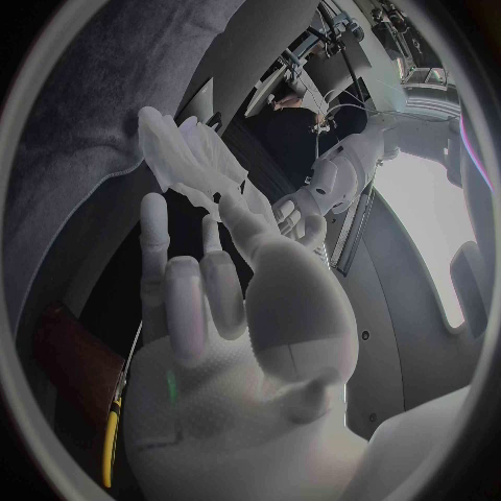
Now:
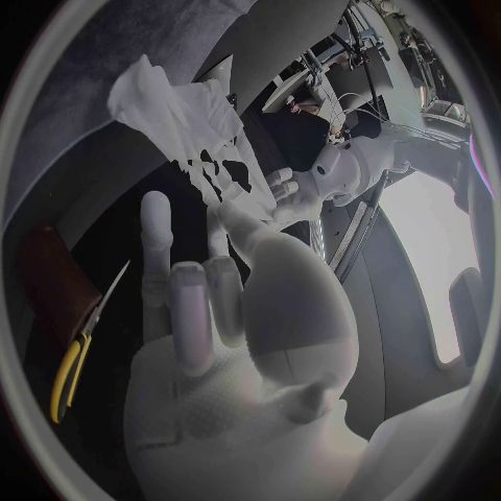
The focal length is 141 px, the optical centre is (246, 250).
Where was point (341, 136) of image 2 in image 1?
[326, 124]
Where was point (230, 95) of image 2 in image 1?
[213, 115]
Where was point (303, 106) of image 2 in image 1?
[285, 104]
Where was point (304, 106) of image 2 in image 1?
[286, 103]
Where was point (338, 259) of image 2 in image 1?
[339, 250]
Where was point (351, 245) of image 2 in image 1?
[350, 235]
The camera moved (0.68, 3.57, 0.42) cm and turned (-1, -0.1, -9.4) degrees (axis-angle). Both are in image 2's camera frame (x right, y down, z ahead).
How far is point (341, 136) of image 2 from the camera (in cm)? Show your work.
In image 1: (326, 124)
Lens distortion: too large to triangulate
Depth ≈ 123.8 cm
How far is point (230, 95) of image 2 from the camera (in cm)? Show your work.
In image 1: (213, 115)
Lens distortion: too large to triangulate
Depth ≈ 29.9 cm
